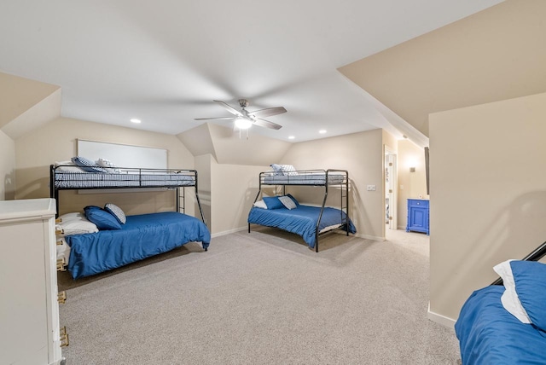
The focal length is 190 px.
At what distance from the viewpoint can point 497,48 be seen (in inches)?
48.8

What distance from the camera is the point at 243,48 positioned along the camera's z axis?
153 centimetres

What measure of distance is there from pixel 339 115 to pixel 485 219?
7.15ft

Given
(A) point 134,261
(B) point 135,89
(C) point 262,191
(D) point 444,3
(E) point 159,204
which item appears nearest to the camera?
(D) point 444,3

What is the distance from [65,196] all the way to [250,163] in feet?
11.2

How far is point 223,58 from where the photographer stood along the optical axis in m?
1.65

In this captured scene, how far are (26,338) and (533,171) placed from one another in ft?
10.0

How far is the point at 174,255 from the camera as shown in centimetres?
320

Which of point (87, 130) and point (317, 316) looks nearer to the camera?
point (317, 316)

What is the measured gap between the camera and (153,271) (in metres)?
2.63

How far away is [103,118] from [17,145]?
1.08 meters

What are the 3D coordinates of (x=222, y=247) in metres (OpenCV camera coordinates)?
(-0.95, 1.22, 3.56)

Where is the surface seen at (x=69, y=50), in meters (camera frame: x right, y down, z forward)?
(-1.64, -1.07, 1.54)

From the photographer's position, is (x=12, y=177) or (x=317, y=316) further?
(x=12, y=177)

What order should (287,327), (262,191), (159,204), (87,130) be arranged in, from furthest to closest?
(262,191) > (159,204) > (87,130) > (287,327)

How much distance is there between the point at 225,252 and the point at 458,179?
10.5ft

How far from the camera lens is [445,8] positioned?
1.16 meters

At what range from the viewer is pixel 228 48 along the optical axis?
60.1 inches

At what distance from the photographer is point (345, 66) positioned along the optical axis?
1.76 meters

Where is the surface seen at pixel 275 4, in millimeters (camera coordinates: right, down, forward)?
(13, -1071, 1150)

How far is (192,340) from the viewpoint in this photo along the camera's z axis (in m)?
1.50

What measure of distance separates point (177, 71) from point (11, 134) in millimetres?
2435
